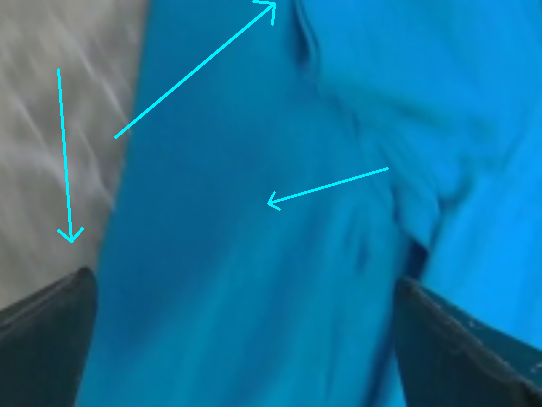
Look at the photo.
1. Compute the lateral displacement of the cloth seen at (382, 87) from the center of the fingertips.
Right 0.046 m.
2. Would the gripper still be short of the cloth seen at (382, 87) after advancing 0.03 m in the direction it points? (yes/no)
Yes.
